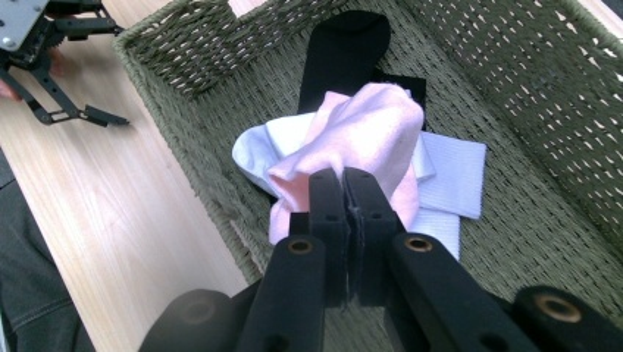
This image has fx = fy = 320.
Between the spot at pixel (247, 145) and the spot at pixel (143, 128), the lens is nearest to the spot at pixel (247, 145).
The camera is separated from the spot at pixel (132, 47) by twenty-three centimetres.
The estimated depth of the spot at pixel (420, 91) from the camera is thirty centimetres.
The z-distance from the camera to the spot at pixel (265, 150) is twenty-nine centimetres.
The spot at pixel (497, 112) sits thirty centimetres from the camera.
